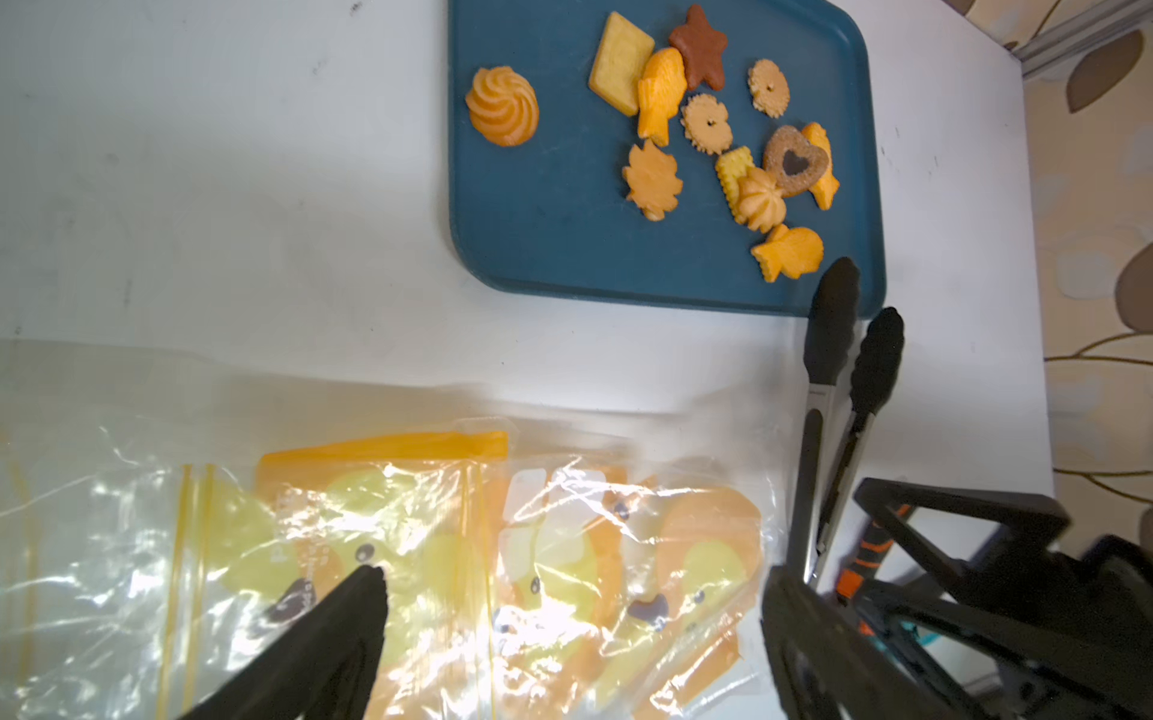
<question>A box must be placed so both the brown star seen at (694, 38) and the round orange cookie seen at (502, 96) are to its right in the image. Which one should it sit just beside, the brown star seen at (694, 38) or the round orange cookie seen at (502, 96)?</question>
<answer>The round orange cookie.</answer>
<question>If I tell you to grab whichever is farther right in the image, which do you take, the brown star seen at (694, 38) or the round orange cookie seen at (502, 96)?</question>
<answer>The brown star.</answer>
